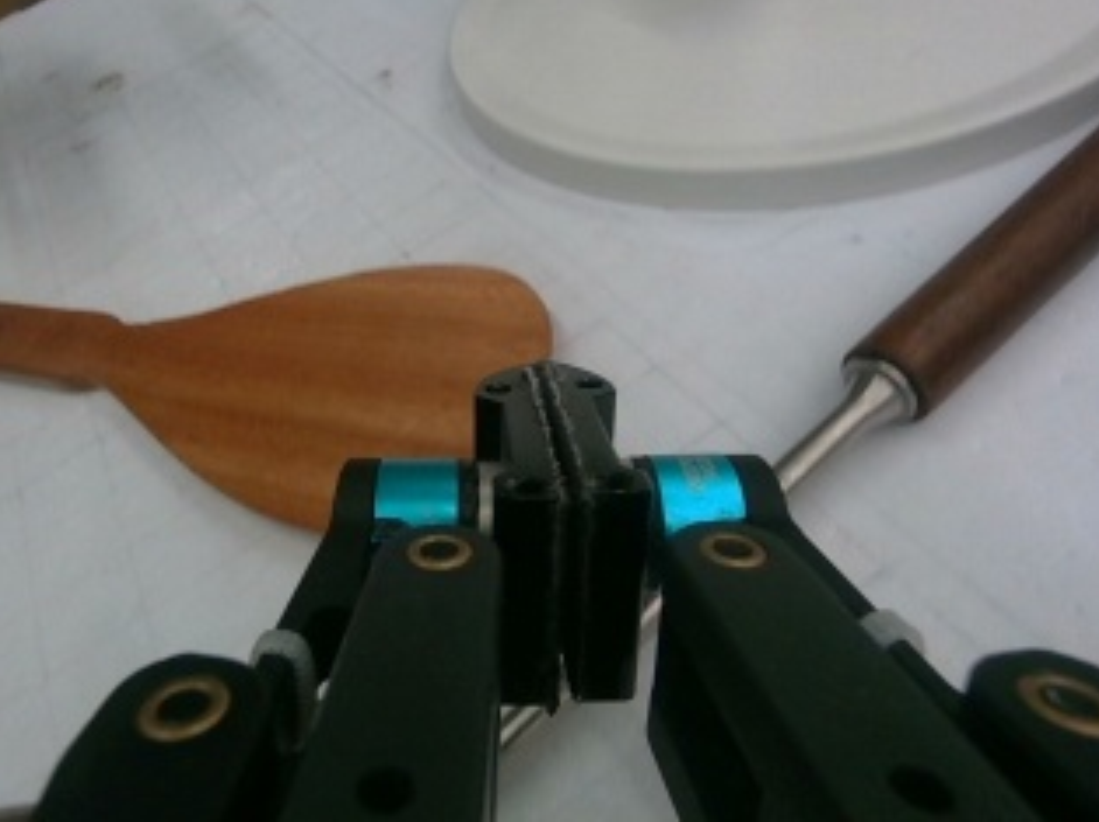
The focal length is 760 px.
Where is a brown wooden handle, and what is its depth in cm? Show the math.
Location: (950, 323)
Endpoints: (1023, 201), (1084, 264)
Span in the image = √((1084 − 1023)² + (264 − 201)²) = 88 px
Actual span ≈ 1.5 cm
Distance = focal length × actual span ÷ span in the image = 760 × 1.5 ÷ 88 = 13.0 cm
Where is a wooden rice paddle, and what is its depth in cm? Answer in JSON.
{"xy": [320, 376], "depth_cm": 17.9}
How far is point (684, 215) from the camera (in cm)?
18.8
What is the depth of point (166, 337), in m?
0.205
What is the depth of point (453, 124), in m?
0.245
